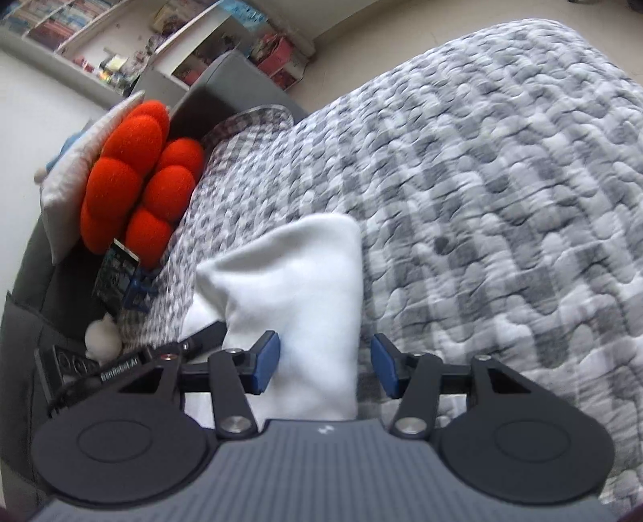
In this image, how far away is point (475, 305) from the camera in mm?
140

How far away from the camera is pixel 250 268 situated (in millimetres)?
207

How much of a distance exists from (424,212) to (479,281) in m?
0.061

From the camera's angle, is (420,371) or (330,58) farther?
(330,58)

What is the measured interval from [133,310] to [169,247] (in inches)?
7.52

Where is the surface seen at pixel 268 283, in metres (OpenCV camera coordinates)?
(-0.034, 0.011, 0.187)

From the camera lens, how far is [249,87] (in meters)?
0.603

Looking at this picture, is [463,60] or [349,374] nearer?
[349,374]

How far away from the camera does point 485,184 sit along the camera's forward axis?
0.158 meters

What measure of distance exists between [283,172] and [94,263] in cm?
74.0

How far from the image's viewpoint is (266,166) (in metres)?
0.372

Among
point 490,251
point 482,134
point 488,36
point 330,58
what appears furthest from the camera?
point 330,58

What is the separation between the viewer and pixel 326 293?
0.539 ft

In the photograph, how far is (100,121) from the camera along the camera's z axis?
19.77 inches

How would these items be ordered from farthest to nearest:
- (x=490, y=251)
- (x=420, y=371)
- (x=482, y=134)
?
(x=482, y=134)
(x=490, y=251)
(x=420, y=371)

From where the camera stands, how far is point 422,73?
0.765 feet

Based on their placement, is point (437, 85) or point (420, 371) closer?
point (420, 371)

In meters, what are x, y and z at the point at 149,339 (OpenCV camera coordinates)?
(-0.327, 0.138, 0.483)

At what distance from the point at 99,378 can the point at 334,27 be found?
2162mm

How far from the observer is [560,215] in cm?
12.0

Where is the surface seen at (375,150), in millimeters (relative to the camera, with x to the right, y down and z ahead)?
(44, -98, 237)

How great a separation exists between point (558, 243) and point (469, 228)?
0.178ft

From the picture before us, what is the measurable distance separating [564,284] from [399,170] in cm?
14.2
